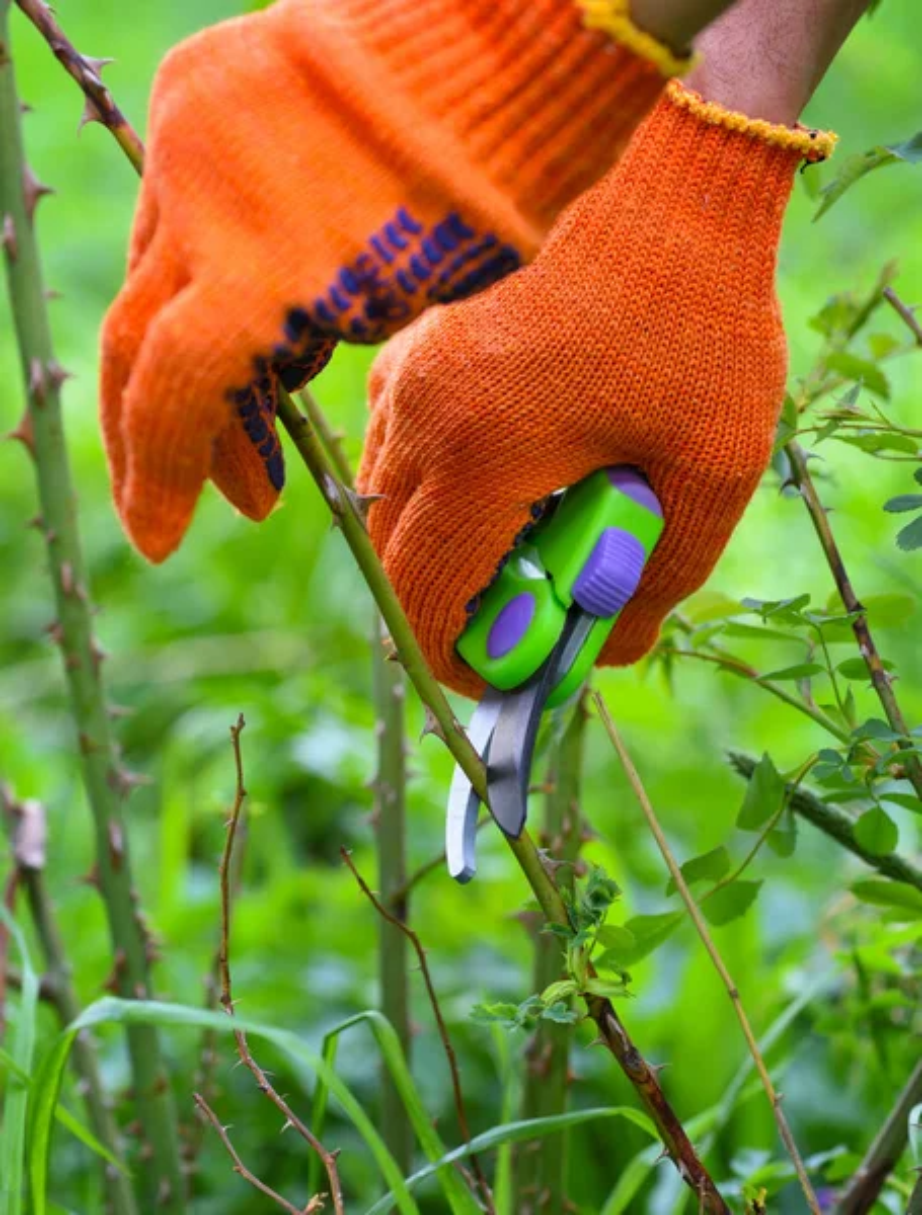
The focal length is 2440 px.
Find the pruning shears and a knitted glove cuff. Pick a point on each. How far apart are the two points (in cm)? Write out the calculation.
Pruning shears: pixel (548, 636), depth ≈ 75.7 cm
Knitted glove cuff: pixel (756, 126), depth ≈ 74.3 cm
Offset across the image ≈ 16.8 cm
Depth offset = 75.7 - 74.3 = 1.4 cm
Straight-line distance = √(offset across the image² + depth offset²) = √(16.8² + 1.4²) = 16.9 cm
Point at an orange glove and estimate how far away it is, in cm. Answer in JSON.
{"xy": [598, 375], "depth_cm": 74.1}
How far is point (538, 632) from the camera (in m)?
0.76
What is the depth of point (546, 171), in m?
0.66
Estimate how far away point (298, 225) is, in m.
0.64
